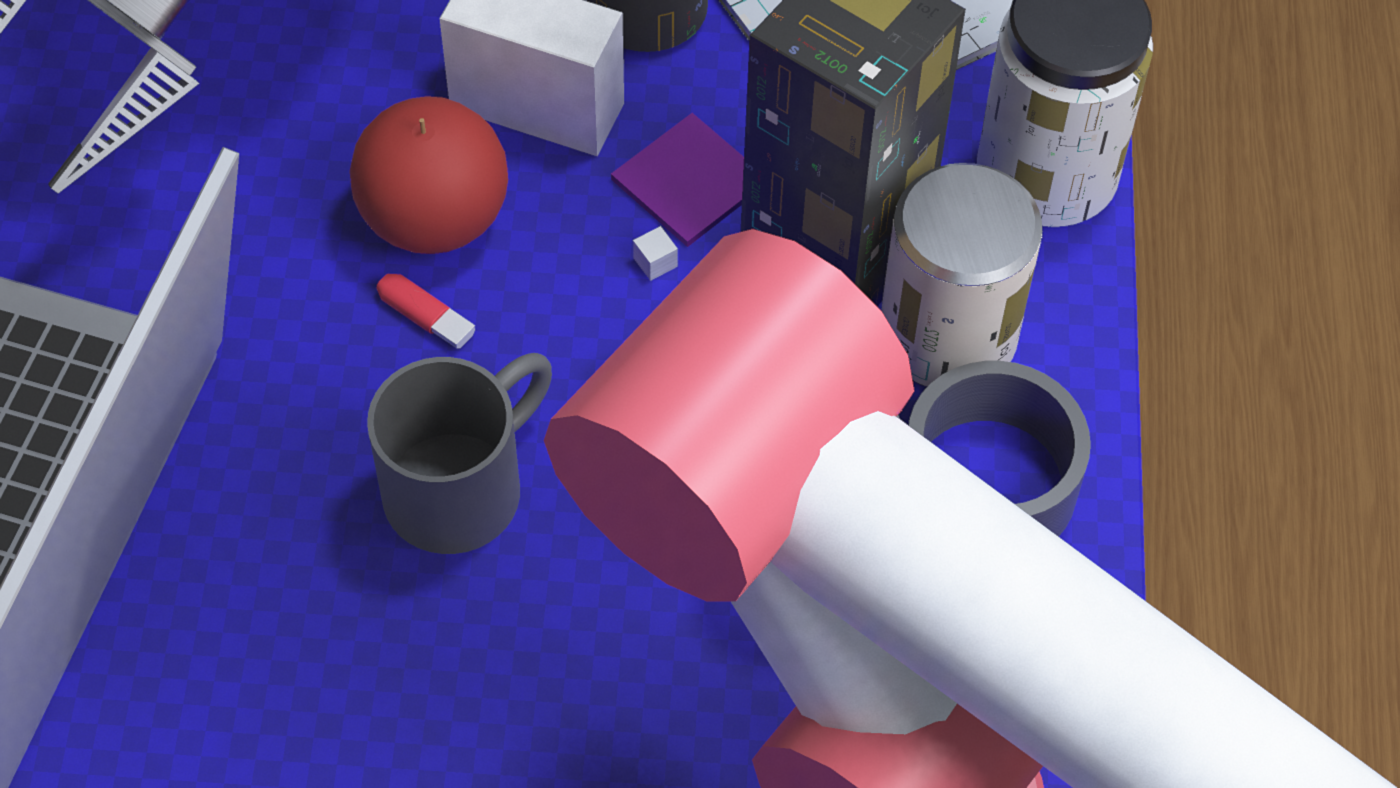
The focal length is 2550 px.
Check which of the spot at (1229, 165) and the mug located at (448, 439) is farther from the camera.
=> spot at (1229, 165)
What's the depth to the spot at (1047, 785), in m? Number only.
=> 1.23
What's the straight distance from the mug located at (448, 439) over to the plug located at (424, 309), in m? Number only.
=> 0.08
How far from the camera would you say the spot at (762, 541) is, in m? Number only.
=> 0.98
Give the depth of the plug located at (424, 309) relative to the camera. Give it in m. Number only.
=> 1.35
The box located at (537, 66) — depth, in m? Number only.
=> 1.37
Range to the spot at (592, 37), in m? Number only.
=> 1.36
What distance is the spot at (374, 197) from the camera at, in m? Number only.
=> 1.34
